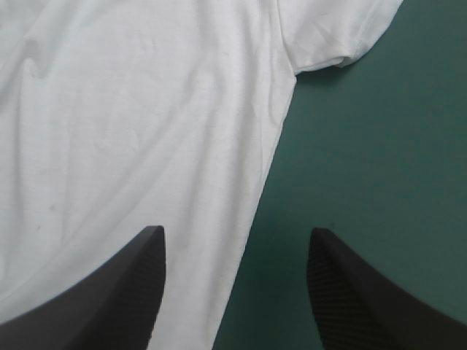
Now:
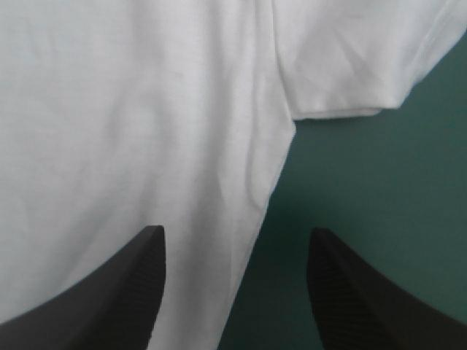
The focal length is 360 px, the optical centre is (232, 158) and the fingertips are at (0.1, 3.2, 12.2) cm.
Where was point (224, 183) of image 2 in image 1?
[256, 108]
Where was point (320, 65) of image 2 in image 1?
[307, 40]
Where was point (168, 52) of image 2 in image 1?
[220, 42]
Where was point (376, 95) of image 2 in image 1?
[337, 50]
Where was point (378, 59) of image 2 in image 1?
[337, 31]
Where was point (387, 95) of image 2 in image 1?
[344, 49]
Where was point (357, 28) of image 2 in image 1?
[326, 18]
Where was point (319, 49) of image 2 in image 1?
[306, 32]
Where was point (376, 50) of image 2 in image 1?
[336, 26]
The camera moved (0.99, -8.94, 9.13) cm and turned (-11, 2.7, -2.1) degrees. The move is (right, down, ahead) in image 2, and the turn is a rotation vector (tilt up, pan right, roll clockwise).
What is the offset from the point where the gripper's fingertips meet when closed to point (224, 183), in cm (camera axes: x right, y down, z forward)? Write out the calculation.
Same point in image 1: (256, 108)
Lens distortion: small
Corrected for the turn = (256, 108) rotated by (11, -2.7, 2.1) degrees = (243, 36)
Parallax in y = 36 - 183 = -147 px
Pixels from centre = 36 - 158 = -122 px
Depth = (focal length * move down - pixels from centre * move ahead) / parallax = (360 * (-8.94) - (-122) * 9.13) / (-147) = (-3218.4 - (-1113.86)) / (-147) = -2104.54 / (-147) = 14.3 cm
Right of the camera = (x - centre x) * depth / focal length = (224 - 232) * 14.3 / 360 = -0.3 cm
Down from the camera = (y - centre y) * depth / focal length = (183 - 158) * 14.3 / 360 = 1.0 cm
From the fingertips = (right, down, depth) - fingertips = (-0.3, 1.0, 14.3) - (0.1, 3.2, 12.2) = (-0.4, -2.2, 2.1) cm
Between the fingers? no
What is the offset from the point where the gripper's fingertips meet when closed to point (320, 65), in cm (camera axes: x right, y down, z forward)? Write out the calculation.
Same point in image 1: (307, 40)
Lens distortion: small
Corrected for the turn = (307, 40) rotated by (11, -2.7, 2.1) degrees = (301, -38)
Parallax in y = -38 - 65 = -103 px
Pixels from centre = -38 - 158 = -196 px
Depth = (focal length * move down - pixels from centre * move ahead) / parallax = (360 * (-8.94) - (-196) * 9.13) / (-103) = (-3218.4 - (-1789.48)) / (-103) = -1428.92 / (-103) = 13.9 cm
Right of the camera = (x - centre x) * depth / focal length = (320 - 232) * 13.9 / 360 = 3.4 cm
Down from the camera = (y - centre y) * depth / focal length = (65 - 158) * 13.9 / 360 = -3.6 cm
From the fingertips = (right, down, depth) - fingertips = (3.4, -3.6, 13.9) - (0.1, 3.2, 12.2) = (3.3, -6.8, 1.7) cm
Between the fingers? no
